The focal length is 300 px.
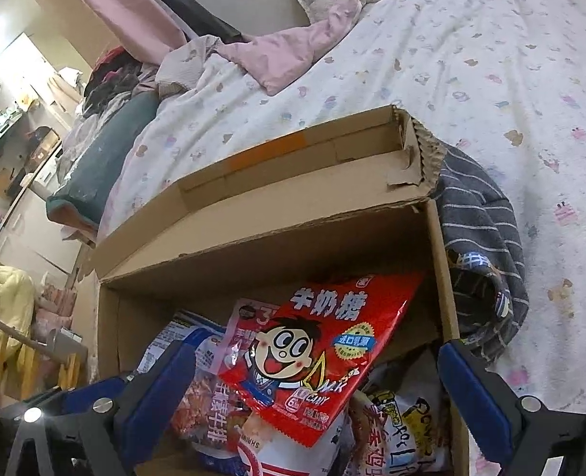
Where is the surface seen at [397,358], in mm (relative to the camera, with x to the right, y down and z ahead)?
(71, 82, 181)

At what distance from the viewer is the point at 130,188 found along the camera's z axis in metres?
0.443

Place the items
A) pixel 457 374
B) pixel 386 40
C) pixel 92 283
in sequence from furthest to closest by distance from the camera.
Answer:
pixel 92 283 > pixel 386 40 > pixel 457 374

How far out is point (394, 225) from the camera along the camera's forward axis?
0.154 meters

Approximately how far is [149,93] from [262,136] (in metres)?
0.461

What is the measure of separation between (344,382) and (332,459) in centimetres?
5.2

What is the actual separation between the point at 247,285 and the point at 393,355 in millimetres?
135

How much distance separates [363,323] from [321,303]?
0.157ft

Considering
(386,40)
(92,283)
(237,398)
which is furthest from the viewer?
(92,283)

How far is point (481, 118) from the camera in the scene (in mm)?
279

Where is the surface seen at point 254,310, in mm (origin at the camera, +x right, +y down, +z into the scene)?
(-34, 63, 252)

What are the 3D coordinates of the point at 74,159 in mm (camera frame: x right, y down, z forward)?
(-615, -228, 638)

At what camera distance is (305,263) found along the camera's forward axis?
8.07 inches

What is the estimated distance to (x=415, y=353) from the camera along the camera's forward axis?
0.591ft

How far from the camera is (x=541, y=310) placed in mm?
160

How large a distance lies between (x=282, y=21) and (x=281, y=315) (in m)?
1.405

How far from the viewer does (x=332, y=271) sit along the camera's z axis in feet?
0.702

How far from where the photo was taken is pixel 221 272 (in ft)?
0.705

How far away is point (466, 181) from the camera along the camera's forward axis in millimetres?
214

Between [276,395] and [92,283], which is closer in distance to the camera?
[276,395]

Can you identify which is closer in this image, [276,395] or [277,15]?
[276,395]

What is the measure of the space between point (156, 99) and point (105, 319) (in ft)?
2.229

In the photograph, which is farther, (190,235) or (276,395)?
(190,235)
